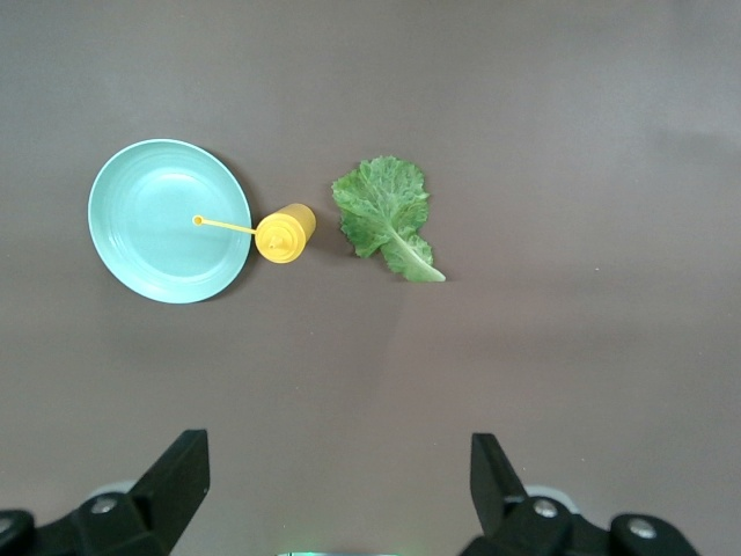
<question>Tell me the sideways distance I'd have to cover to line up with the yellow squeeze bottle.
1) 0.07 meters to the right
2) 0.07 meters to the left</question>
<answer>2</answer>
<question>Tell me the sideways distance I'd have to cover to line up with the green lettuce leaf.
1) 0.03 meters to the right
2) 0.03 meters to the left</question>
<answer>1</answer>
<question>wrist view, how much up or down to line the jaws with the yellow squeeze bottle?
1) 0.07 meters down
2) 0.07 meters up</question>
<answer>2</answer>
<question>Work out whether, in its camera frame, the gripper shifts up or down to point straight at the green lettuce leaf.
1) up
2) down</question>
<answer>1</answer>
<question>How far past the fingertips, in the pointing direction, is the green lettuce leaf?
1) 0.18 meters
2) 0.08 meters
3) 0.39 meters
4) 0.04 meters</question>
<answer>3</answer>
